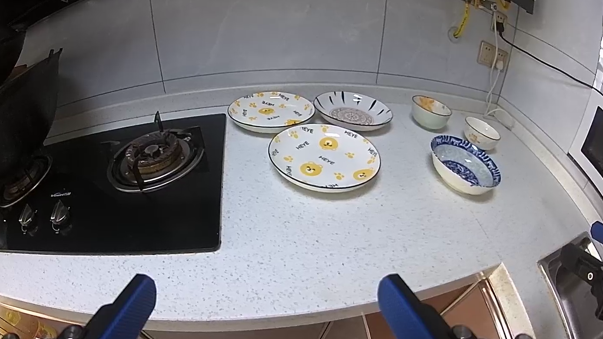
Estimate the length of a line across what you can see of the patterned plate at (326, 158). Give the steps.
Real size ≈ 19.5 cm
Edges: (269, 154), (380, 162)
Size in the image = √((380 − 269)² + (162 − 154)²) = 111 px
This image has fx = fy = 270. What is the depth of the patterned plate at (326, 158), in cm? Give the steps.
Distance from the camera = focal length × real size / size in the image = 270 × 19.5 / 111 = 47.4 cm
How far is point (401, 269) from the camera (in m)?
0.306
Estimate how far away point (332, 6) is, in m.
0.507
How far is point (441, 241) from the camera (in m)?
0.333
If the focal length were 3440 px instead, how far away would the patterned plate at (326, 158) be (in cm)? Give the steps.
Distance from the camera = focal length × real size / size in the image = 3440 × 19.5 / 111 = 604.3 cm
